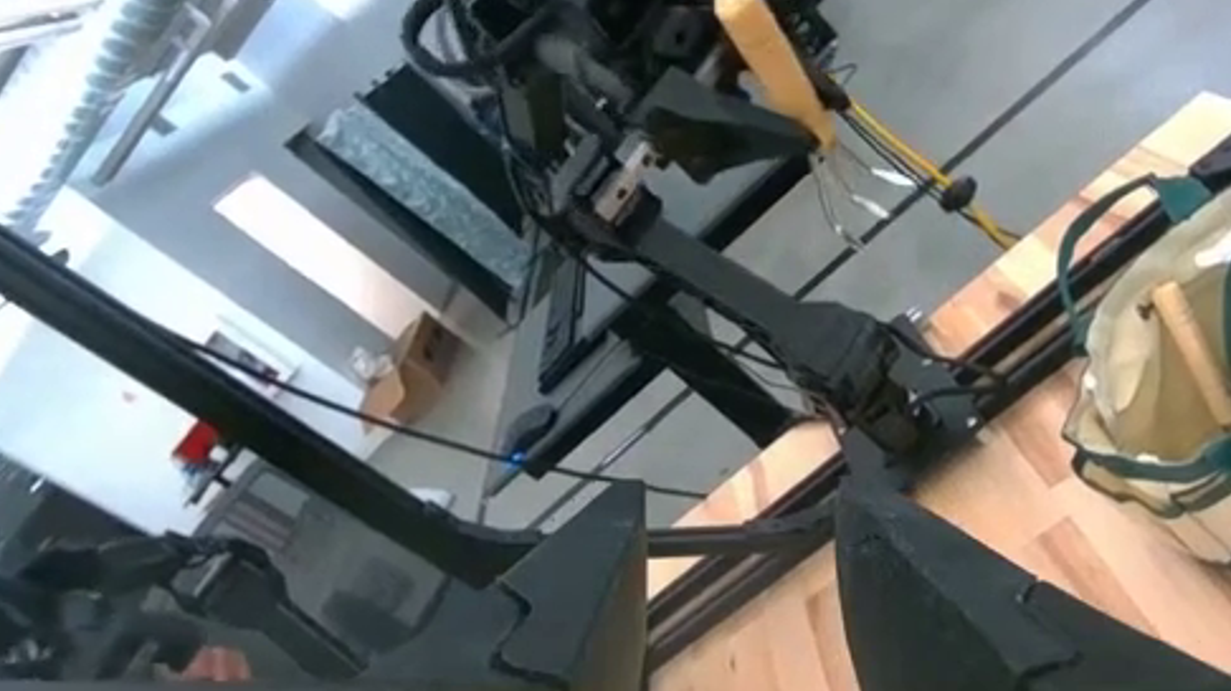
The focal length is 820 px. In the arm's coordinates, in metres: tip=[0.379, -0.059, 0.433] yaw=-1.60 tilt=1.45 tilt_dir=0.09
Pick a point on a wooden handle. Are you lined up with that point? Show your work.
Wooden handle: at (743, 13)
Spot straight below the gripper: below the picture
Offset right in the picture ≈ 0.035 m
Offset up in the picture ≈ 0.236 m
Picture right, in the arm's axes = (cos(yaw), sin(yaw)) = (cos(-1.60), sin(-1.60)) = (-0.029, -1.000)
Picture up, in the arm's axes = (-sin(yaw), cos(yaw)) = (1.000, -0.029)
Move = offset right × picture right + offset up × picture up = 0.035 × (-0.029, -1.000) + 0.236 × (1.000, -0.029) = (0.235, -0.042) m
Goal = tip + move = (0.379, -0.059) + (0.235, -0.042) = (0.614, -0.101) m
Length of the move = √(0.235² + (-0.042)²) = 0.239 m
Lined up (within 0.02 m)? 0.239 ≥ 0.02, so no
